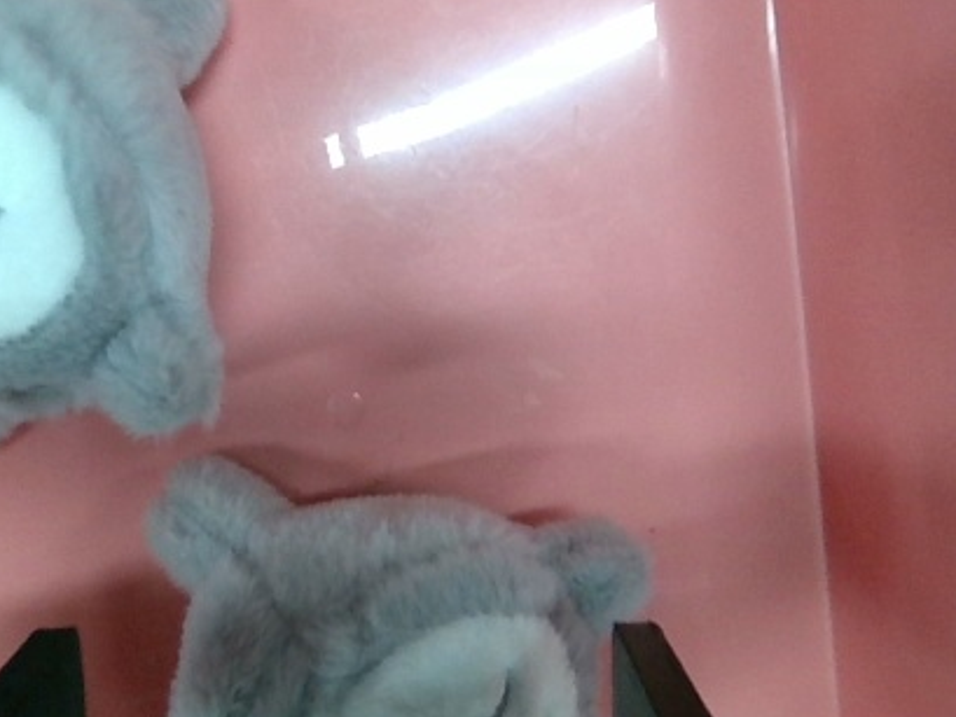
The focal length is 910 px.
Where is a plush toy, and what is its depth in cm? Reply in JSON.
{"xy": [389, 673], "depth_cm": 15.0}
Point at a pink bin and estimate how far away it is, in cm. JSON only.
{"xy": [779, 293], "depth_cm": 20.9}
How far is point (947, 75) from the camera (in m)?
0.150
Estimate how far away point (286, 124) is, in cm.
20.8
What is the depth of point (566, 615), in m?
0.168
